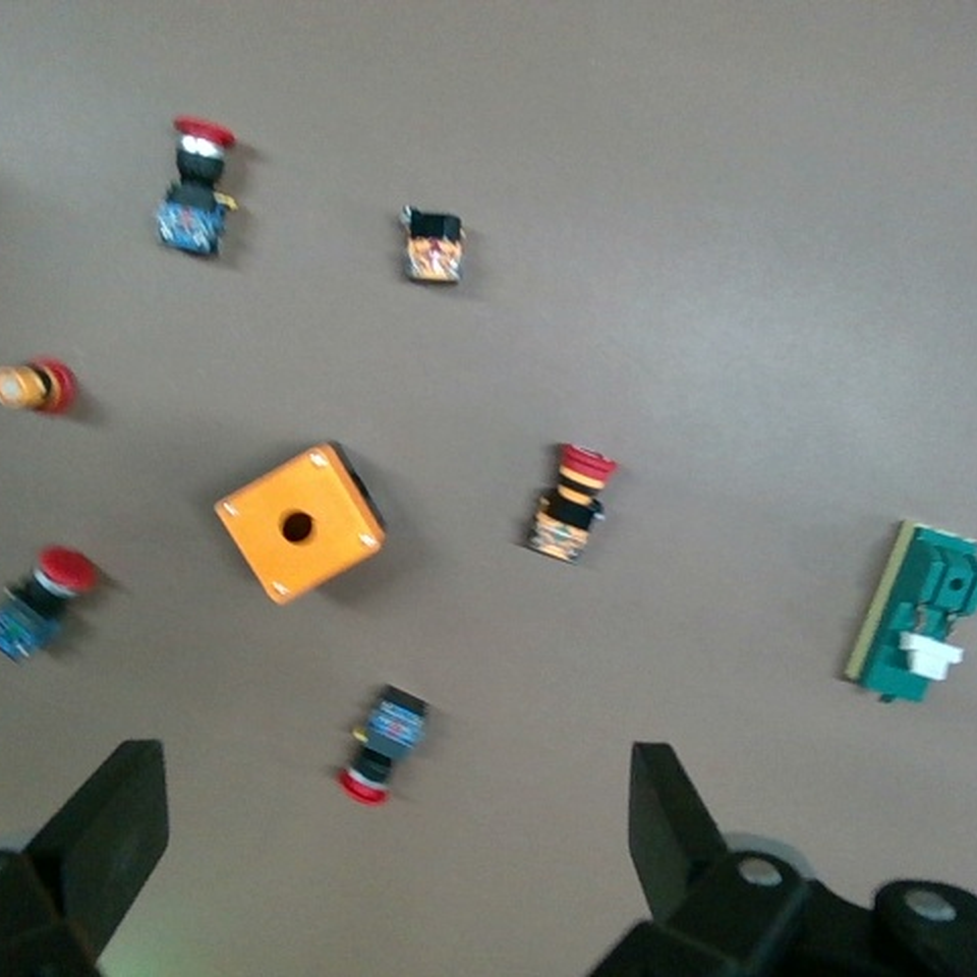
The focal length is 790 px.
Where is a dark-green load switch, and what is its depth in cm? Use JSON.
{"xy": [935, 575], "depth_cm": 51.7}
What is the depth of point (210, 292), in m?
0.527
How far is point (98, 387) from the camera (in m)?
0.539
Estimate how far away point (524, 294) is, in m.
0.526
